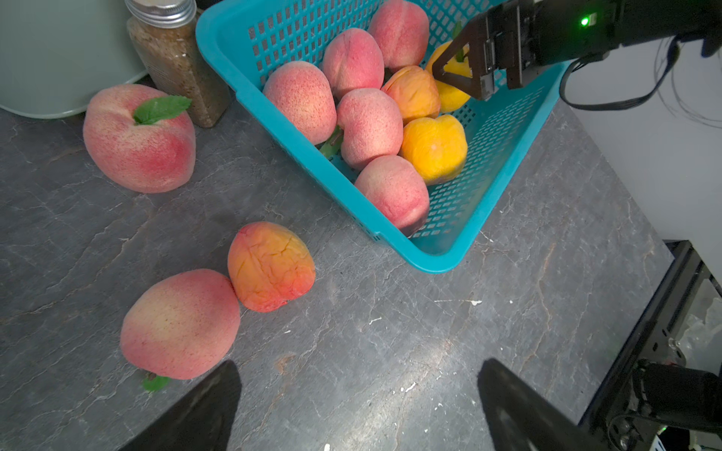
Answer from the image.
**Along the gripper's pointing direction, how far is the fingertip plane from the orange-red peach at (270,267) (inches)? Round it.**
4

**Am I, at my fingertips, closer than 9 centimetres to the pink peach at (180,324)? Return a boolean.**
false

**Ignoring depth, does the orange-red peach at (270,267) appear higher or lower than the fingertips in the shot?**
higher

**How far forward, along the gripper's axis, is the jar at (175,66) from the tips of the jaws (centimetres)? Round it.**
17

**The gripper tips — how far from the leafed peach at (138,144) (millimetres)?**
217

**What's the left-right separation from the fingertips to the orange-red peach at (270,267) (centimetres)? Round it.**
left 7

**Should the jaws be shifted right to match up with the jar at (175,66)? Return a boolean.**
false

